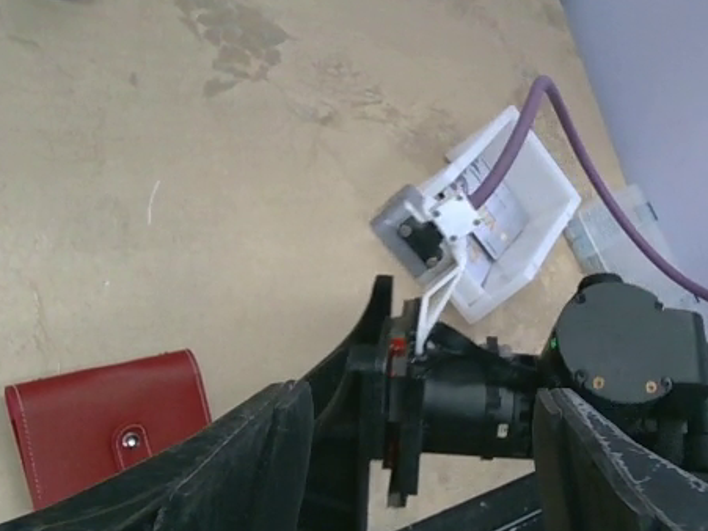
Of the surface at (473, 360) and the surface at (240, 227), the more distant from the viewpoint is the surface at (240, 227).
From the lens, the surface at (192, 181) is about 0.523 metres away.
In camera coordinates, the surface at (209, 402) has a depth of 0.470 metres.
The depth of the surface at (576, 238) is 0.747 metres.
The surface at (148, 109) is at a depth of 0.525 metres.
